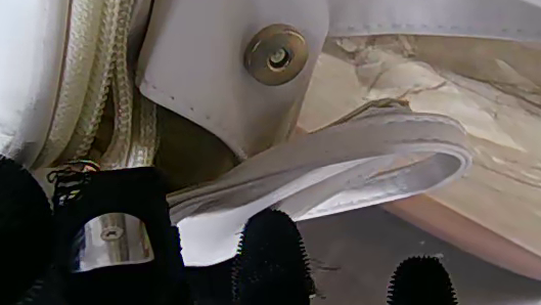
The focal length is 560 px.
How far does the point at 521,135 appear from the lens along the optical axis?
0.843 feet

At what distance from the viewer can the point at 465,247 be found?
52.3 centimetres

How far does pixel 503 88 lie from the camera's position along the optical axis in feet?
0.731

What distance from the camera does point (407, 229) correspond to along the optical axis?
1.794ft

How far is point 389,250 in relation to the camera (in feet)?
1.787

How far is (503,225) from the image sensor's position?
1.564 feet

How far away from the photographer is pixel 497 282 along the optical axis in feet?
1.650

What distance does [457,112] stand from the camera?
278 millimetres

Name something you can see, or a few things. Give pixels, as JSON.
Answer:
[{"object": "cream zip", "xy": [100, 8]}, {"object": "brass snap", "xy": [274, 54]}]
